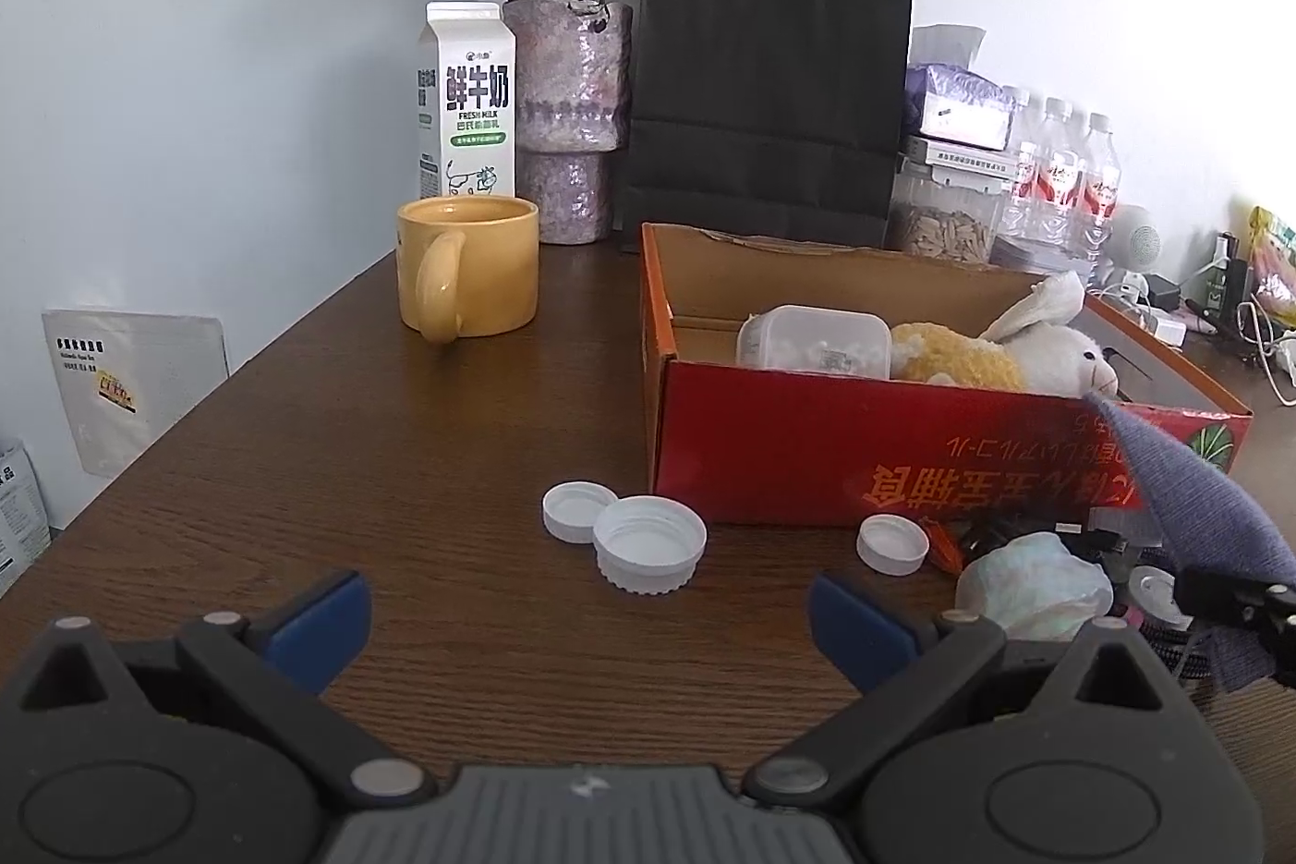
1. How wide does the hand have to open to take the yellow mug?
9.0 centimeters
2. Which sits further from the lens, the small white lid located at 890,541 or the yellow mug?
the yellow mug
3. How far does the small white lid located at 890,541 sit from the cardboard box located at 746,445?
7.1 centimeters
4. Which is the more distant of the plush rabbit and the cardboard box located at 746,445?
the plush rabbit
